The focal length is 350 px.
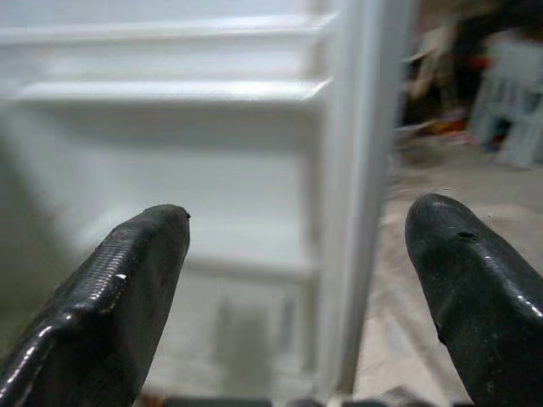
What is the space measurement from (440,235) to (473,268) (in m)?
0.01

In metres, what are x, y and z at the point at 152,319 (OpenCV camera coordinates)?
(-0.026, 0.024, 0.072)

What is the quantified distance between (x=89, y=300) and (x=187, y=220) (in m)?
0.05

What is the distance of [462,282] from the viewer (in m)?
0.07

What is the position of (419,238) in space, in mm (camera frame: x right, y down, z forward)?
(38, 9, 90)

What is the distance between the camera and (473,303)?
70mm

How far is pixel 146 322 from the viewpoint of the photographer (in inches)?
2.72

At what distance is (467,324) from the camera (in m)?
0.07

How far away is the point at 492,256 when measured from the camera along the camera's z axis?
68mm

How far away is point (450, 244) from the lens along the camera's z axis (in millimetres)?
77

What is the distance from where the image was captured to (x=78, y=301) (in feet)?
0.19

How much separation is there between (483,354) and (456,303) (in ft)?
0.04

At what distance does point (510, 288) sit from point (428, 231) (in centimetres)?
2.5

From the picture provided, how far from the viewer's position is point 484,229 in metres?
0.08

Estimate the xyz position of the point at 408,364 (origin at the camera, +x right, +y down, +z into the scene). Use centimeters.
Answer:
(37.3, 44.3, 95.8)

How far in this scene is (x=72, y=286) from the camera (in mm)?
60
